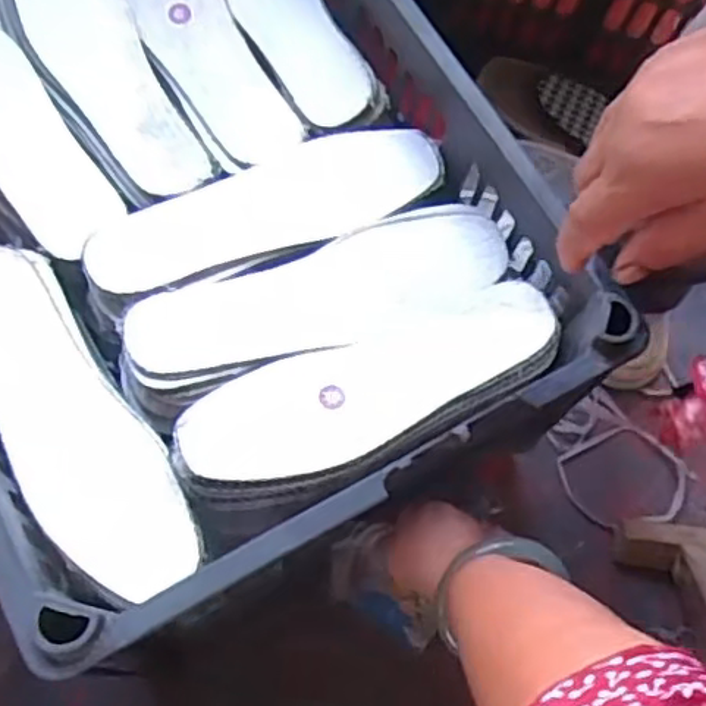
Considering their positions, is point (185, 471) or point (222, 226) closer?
point (185, 471)

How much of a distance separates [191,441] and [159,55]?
0.292 metres

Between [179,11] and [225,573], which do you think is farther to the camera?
[179,11]

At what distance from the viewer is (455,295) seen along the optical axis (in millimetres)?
489

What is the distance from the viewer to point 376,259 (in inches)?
19.78

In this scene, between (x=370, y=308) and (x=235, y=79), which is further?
(x=235, y=79)

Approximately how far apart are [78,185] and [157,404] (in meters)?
0.156

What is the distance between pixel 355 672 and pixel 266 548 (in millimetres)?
304

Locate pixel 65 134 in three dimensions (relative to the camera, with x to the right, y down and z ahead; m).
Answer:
(-0.188, -0.143, 0.543)

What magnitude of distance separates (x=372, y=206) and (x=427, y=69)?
0.094 meters

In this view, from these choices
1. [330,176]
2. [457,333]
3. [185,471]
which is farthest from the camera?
[330,176]

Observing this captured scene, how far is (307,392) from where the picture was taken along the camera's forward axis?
458mm

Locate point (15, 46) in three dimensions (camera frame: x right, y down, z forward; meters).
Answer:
(-0.225, -0.205, 0.556)

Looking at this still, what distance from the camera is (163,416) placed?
19.10 inches

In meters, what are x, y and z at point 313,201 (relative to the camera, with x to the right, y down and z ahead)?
(-0.025, -0.097, 0.527)

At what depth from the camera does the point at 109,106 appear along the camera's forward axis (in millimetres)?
546

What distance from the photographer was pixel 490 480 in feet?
2.108

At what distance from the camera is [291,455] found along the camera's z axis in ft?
1.427

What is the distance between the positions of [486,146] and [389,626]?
0.372 metres

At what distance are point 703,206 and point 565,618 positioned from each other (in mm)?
177

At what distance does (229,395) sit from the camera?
448 millimetres

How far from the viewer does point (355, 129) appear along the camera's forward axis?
1.779ft

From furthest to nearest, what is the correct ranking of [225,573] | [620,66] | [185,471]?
[620,66] → [185,471] → [225,573]
